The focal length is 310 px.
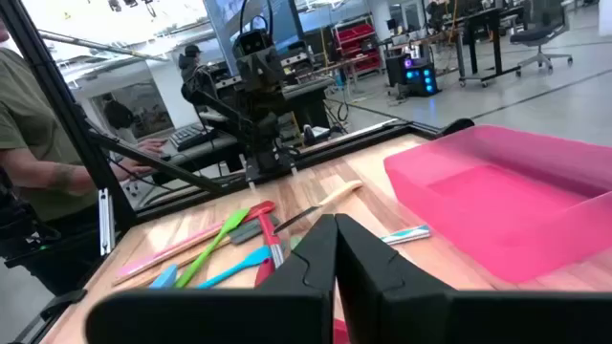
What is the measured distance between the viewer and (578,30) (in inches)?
187.19

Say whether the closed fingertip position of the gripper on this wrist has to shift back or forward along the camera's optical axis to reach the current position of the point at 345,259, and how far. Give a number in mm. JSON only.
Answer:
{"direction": "back", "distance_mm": 25}

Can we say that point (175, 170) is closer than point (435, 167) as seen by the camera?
No

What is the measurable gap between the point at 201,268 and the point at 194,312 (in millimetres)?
480

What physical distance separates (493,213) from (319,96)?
882 mm

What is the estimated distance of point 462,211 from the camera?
1.014 ft

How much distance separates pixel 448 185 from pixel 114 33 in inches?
219.49

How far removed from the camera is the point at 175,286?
434 mm

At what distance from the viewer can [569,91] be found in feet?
10.54

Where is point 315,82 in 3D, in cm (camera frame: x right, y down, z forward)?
(3.4, -34.2, 116.9)

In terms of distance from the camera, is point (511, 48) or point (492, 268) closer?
point (492, 268)

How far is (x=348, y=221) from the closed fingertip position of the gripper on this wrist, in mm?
12

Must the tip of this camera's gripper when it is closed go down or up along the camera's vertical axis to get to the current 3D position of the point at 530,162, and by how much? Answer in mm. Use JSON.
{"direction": "up", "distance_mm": 33}

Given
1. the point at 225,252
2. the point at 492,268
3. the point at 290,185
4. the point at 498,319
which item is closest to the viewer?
the point at 498,319

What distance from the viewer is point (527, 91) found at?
11.829 feet

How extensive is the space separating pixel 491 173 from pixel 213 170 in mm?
805

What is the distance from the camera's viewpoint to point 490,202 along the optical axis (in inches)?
16.33

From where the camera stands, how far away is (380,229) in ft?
1.41

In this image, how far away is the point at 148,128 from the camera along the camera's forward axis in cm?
514.0

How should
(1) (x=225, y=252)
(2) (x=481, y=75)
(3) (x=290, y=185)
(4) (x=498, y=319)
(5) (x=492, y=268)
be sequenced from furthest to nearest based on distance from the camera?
(2) (x=481, y=75) > (3) (x=290, y=185) > (1) (x=225, y=252) > (5) (x=492, y=268) > (4) (x=498, y=319)

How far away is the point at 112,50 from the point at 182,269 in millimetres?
5323

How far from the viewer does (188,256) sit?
0.51 metres

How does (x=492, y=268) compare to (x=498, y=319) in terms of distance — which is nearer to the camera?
(x=498, y=319)

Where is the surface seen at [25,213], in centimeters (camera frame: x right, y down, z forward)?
(-64.6, 9.3, 70.6)

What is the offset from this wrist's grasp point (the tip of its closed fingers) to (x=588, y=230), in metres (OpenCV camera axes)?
(0.238, 0.032, 0.161)

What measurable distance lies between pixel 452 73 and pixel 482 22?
38.58 inches

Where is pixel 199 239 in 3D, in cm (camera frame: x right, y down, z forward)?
(-19.0, 11.8, 55.0)
